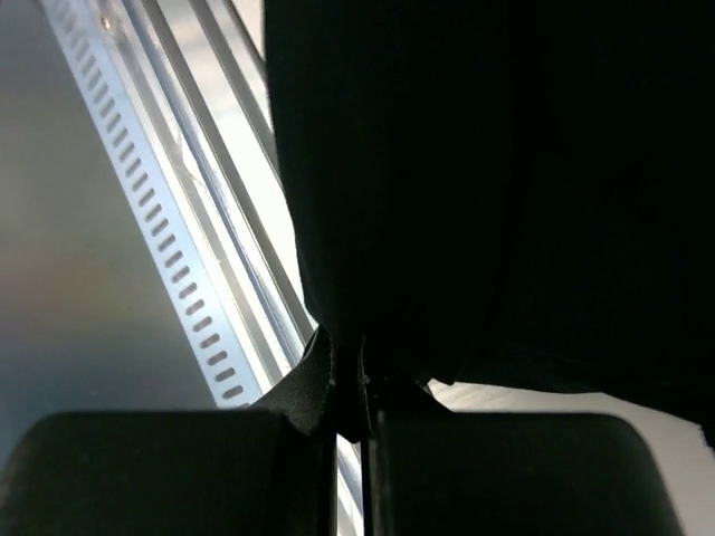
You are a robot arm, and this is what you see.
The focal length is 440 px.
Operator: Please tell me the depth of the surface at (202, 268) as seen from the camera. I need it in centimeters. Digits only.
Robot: 25.4
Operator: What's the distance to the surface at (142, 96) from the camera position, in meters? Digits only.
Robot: 0.262
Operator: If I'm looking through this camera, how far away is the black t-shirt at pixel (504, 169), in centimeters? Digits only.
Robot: 16.7
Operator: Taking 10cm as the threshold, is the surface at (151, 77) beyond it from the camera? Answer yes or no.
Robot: Yes
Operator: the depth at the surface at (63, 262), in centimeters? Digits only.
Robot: 32.6
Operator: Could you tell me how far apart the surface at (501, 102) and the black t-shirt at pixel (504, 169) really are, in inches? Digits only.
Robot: 1.0
